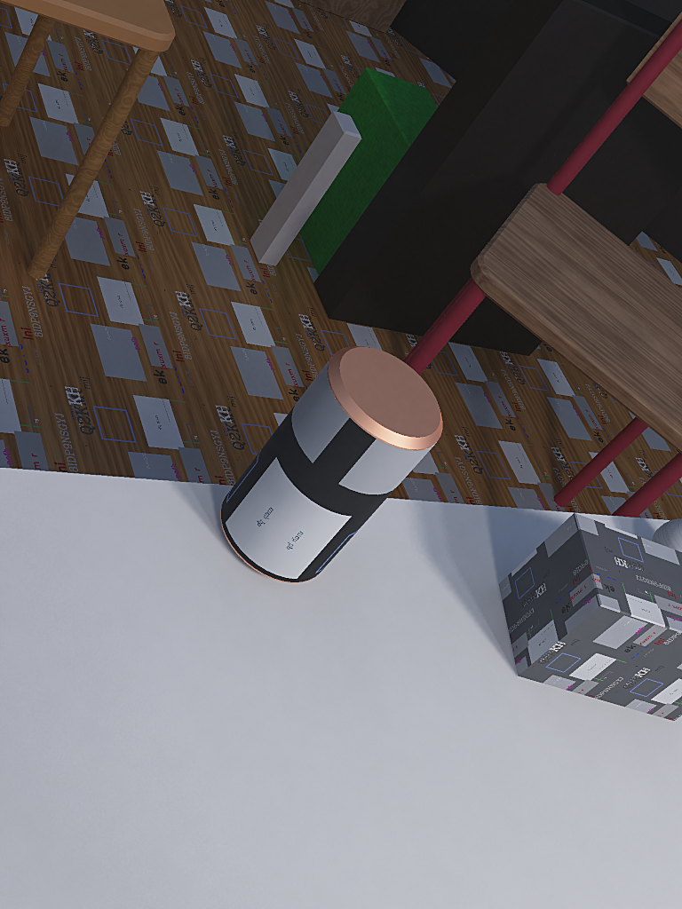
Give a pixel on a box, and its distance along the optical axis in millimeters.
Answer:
(599,616), 656 millimeters

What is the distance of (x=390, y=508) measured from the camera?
2.399 ft

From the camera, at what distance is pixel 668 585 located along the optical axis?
2.285ft

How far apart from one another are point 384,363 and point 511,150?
154.3 centimetres

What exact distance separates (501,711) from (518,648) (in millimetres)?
47

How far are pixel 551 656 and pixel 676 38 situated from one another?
4.540 feet

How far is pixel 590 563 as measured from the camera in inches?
26.34

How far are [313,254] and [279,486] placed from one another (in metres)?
1.783

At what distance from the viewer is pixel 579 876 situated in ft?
2.030

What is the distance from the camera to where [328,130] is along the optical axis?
209.4 cm

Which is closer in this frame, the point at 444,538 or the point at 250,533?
the point at 250,533

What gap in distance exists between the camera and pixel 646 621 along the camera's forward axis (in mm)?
663

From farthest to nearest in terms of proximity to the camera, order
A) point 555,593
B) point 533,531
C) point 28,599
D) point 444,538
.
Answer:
point 533,531, point 444,538, point 555,593, point 28,599

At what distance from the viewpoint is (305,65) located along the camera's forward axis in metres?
2.909

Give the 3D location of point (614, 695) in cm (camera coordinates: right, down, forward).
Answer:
(16.2, 14.3, 71.6)

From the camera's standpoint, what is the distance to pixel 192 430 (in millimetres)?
1845

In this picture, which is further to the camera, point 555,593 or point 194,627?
point 555,593

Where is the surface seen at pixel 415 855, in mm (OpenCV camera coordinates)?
(35, 190, 572)
